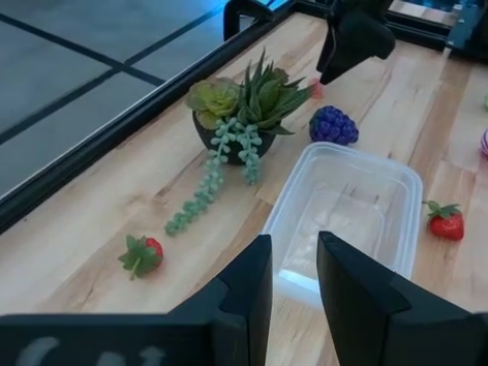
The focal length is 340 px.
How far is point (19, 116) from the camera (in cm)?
169.8
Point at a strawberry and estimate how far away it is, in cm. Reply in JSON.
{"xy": [446, 223], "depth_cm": 33.4}
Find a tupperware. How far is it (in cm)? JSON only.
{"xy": [352, 191], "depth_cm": 38.3}
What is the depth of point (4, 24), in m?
2.321
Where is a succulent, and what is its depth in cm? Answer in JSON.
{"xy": [211, 99], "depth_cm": 36.5}
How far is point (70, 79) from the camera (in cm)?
193.1
